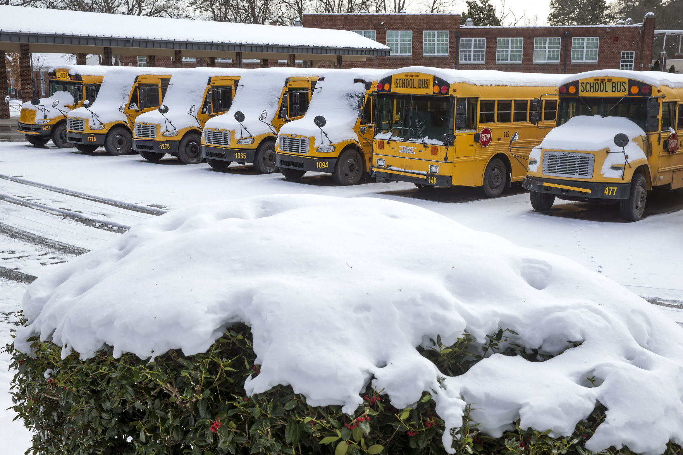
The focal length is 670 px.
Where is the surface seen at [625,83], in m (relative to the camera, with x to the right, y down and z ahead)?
(5.14, -2.61, 12.12)

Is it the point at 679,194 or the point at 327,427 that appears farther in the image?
the point at 679,194

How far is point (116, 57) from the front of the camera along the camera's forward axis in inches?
2244

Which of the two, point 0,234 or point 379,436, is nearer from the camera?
point 379,436

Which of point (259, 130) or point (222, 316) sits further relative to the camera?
point (259, 130)

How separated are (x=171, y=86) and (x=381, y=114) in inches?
357

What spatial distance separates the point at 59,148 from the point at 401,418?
81.8 feet

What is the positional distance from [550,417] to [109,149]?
22.0 meters

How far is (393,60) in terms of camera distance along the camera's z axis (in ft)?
176

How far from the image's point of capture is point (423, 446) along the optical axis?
2.24 metres

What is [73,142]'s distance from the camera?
22.4 meters

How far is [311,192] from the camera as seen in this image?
49.0ft

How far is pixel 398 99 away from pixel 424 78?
0.86 meters

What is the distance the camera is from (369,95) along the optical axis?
52.4ft

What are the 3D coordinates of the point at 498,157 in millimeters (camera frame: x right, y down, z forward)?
(3429, -1528, 14633)

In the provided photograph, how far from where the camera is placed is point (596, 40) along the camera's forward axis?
50.1 metres

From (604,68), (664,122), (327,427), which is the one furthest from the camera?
(604,68)

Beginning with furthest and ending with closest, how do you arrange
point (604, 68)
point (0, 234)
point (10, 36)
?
point (604, 68), point (10, 36), point (0, 234)

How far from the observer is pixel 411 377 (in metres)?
2.30

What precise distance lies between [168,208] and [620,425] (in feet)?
35.7

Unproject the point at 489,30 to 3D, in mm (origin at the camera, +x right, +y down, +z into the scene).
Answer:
(11509, -15326, 51812)

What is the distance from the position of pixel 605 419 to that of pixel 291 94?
54.6 ft

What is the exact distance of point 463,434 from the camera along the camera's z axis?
7.43ft
